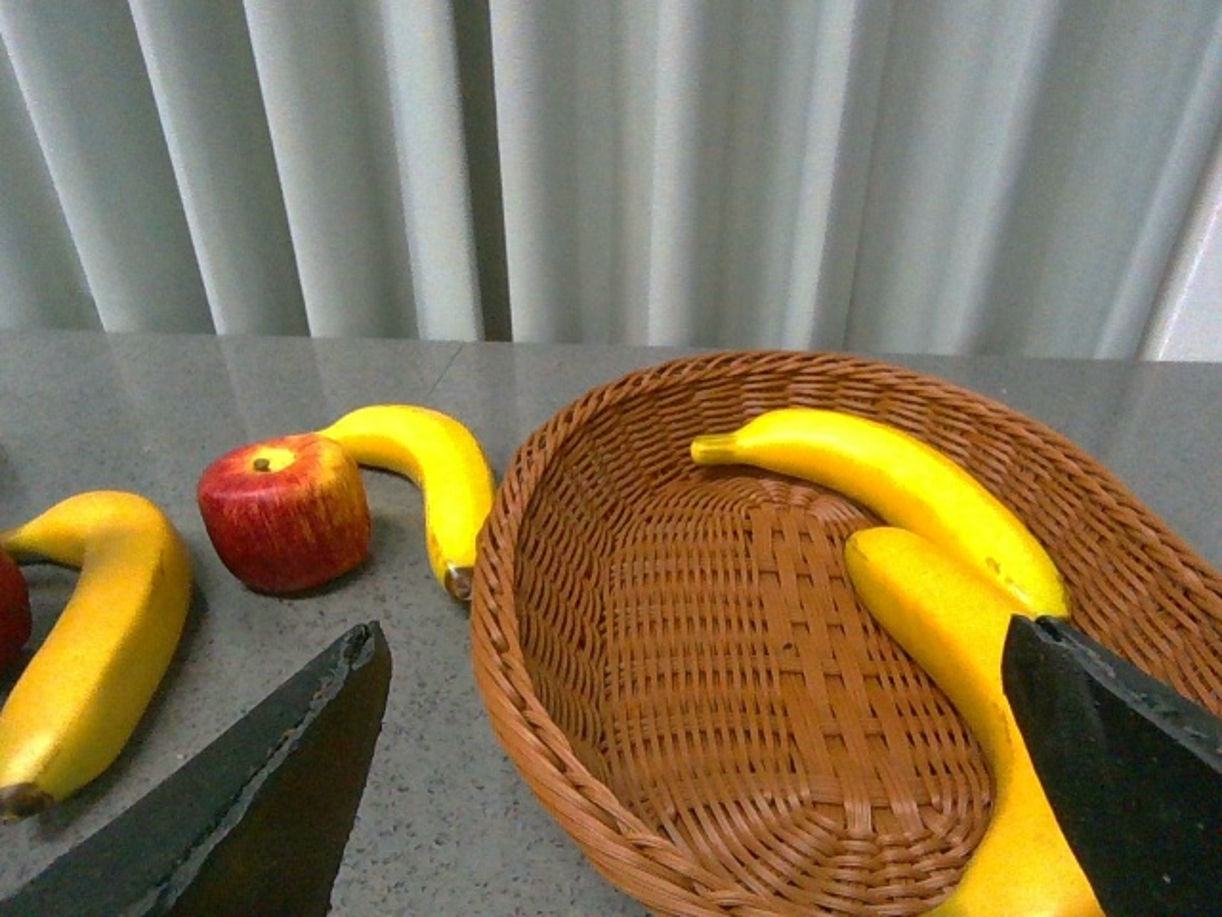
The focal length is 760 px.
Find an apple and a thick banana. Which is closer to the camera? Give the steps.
Apple: pixel (281, 501), depth ≈ 32.7 cm
Thick banana: pixel (867, 459), depth ≈ 37.4 cm
Depths: 32.7 < 37.4
Closer: apple
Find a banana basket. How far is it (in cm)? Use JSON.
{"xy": [697, 698], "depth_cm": 28.6}
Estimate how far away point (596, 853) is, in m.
0.178
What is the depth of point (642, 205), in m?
0.606
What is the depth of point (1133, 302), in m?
0.604
